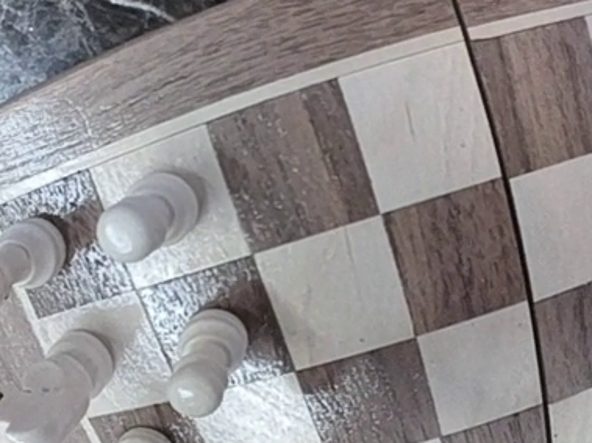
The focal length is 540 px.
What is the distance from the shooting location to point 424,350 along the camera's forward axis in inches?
4.79

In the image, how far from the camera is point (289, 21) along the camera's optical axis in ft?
0.351

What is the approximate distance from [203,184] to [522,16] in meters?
0.079

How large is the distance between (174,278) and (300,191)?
0.116 feet

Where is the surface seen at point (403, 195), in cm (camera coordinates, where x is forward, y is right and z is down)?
(11.4, 2.3, -0.6)

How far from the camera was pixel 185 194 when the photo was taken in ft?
0.364

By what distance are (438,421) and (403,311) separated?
0.108 feet

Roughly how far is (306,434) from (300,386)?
15 millimetres

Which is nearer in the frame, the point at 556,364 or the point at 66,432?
the point at 66,432

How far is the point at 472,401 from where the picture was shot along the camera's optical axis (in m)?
0.124

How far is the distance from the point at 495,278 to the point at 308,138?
53 millimetres

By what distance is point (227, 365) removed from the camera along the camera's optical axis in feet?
0.364

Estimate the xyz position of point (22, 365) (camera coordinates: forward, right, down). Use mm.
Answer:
(129, -74, 39)

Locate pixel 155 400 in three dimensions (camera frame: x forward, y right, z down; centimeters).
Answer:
(12.9, -3.6, 4.6)

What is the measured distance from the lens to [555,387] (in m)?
0.123

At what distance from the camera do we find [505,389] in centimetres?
12.3

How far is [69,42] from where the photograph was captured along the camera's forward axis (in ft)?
0.439

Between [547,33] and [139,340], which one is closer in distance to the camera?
[547,33]

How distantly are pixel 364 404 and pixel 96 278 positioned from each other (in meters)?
0.072

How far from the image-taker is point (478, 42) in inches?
4.16

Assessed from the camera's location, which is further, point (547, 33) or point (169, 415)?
point (169, 415)
